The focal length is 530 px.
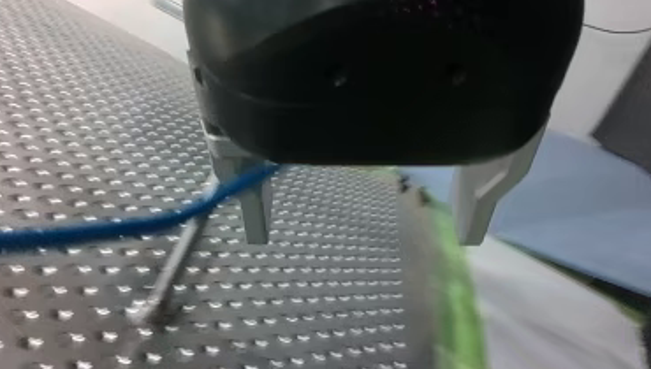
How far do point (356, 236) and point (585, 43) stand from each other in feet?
3.37

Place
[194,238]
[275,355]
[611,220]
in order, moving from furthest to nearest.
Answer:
[611,220] → [275,355] → [194,238]

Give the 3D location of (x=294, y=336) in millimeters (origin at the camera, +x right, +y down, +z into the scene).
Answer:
(-16, 80, 278)

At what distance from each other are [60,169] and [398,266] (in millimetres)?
252

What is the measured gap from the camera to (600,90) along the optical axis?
124.6cm

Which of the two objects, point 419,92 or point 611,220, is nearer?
point 419,92

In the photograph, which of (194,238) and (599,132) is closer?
(194,238)

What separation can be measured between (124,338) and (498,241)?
530 millimetres

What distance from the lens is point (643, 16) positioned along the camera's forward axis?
3.894ft

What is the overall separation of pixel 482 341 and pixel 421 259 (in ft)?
0.33

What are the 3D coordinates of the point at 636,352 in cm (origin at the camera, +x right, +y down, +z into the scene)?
(34.3, 18.6, 58.7)

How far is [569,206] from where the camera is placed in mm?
831

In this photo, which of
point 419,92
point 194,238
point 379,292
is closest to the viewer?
point 419,92

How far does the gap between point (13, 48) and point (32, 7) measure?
0.16 metres

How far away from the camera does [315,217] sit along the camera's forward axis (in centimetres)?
43.1

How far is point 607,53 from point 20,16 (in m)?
1.17

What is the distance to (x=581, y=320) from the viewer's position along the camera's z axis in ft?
1.84

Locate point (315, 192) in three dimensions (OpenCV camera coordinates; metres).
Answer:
(-0.009, 0.007, 0.484)

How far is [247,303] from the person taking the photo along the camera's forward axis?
0.927 feet

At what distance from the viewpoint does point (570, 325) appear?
1.730 feet

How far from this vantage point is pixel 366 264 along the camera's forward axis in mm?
398

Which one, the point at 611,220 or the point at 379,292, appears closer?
the point at 379,292

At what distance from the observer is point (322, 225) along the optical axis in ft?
1.39
